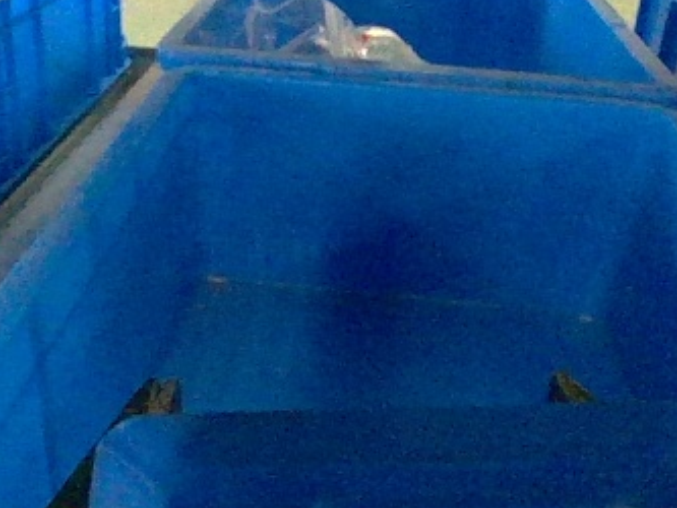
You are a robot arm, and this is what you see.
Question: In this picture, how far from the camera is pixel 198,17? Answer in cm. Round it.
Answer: 62 cm

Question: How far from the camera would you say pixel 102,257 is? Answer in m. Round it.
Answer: 0.37 m

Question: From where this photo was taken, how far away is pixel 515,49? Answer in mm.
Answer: 958 mm

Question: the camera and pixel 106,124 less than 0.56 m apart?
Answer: no

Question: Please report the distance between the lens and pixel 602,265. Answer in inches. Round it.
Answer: 22 in

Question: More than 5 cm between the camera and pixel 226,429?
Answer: yes

